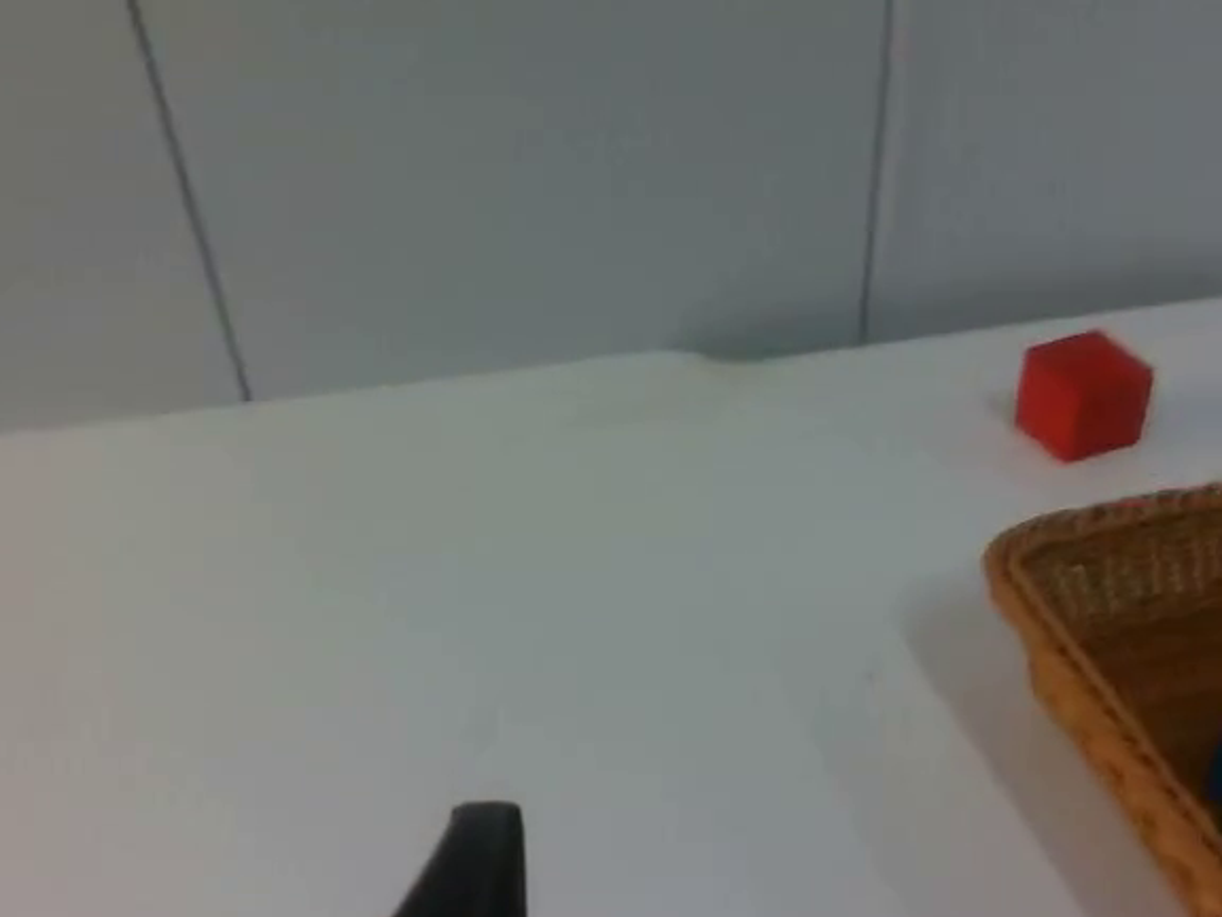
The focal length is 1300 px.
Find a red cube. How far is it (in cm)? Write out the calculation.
Location: (1083, 387)
Endpoints: (1068, 339), (1099, 454)
Size in pixels = √((1099 − 1068)² + (454 − 339)²) = 119 px
True size ≈ 6.5 cm
Depth = focal length × true size / size in pixels = 1300 × 6.5 / 119 = 71.0 cm
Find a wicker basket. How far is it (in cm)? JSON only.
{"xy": [1106, 589], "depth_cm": 58.3}
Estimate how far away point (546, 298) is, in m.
0.804
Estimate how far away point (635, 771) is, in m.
0.566
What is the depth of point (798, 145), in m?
0.767
